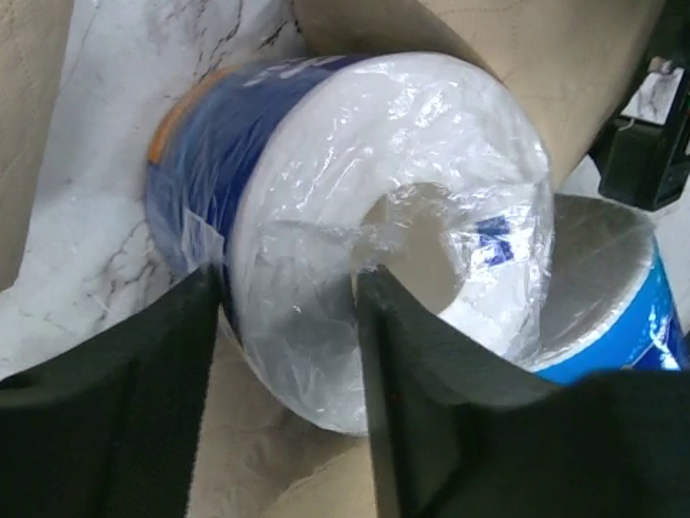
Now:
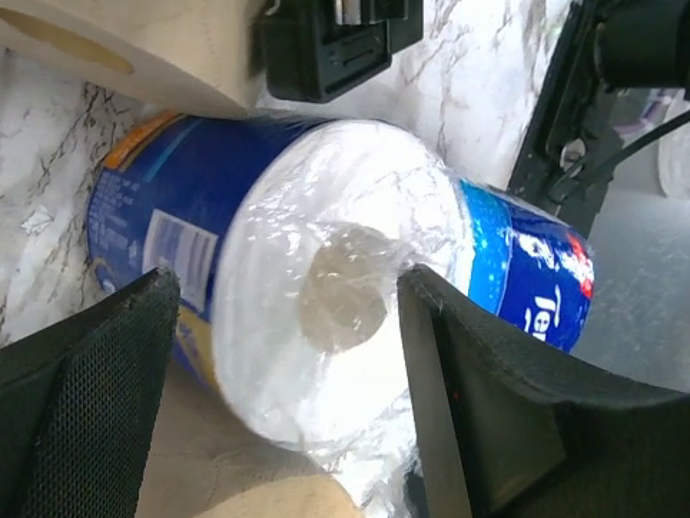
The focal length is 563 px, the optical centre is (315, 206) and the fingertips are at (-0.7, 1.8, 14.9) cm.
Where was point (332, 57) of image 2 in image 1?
[670, 178]
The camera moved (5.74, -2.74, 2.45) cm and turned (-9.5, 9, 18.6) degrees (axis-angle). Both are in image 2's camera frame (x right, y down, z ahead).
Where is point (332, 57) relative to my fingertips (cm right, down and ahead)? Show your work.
In image 1: (670, 178)
Lens distortion: small
Corrected for the turn = (670, 178) rotated by (9.5, -9, -18.6) degrees = (528, -4)
Parallax in x = 528 - 332 = 196 px
Pixels from centre = 528 - 315 = 213 px
Depth = (focal length * move right - pixels from centre * move ahead) / parallax = (563 * 5.74 - 213 * 2.45) / 196 = (3231.62 - 521.85) / 196 = 2709.77 / 196 = 13.8 cm
Right of the camera = (x - centre x) * depth / focal length = (332 - 315) * 13.8 / 563 = 0.4 cm
Down from the camera = (y - centre y) * depth / focal length = (57 - 206) * 13.8 / 563 = -3.7 cm
Offset = (right, down, depth) - fingertips = (0.4, -3.7, 13.8) - (-0.7, 1.8, 14.9) = (1.1, -5.5, -1.1) cm
Would closing now pinch that exact spot? no
